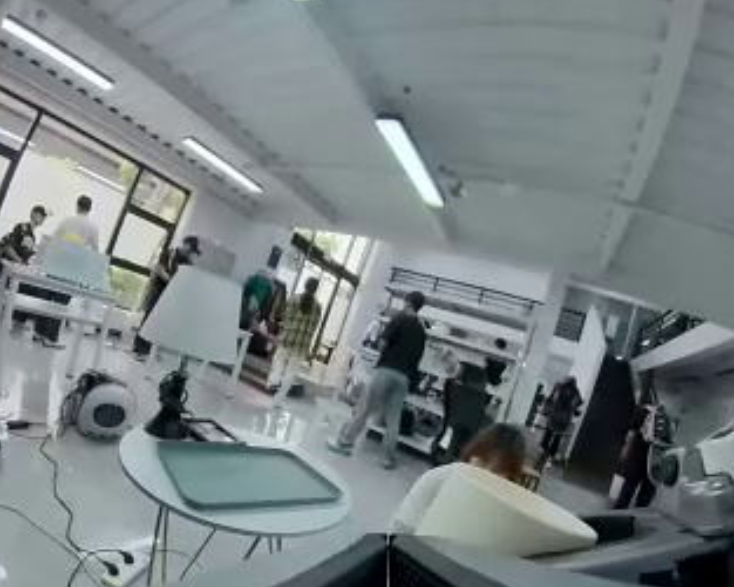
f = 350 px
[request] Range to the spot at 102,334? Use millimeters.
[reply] I'd say 2216mm.
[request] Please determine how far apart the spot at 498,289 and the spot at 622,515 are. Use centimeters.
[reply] Roughly 447.2cm in a straight line.
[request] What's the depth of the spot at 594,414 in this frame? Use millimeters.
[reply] Somewhere near 4813mm.
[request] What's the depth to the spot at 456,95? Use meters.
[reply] 2.442m, roughly.
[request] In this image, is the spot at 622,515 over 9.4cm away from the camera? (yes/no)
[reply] yes
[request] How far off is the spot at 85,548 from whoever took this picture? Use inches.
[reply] Depth: 33.5in.
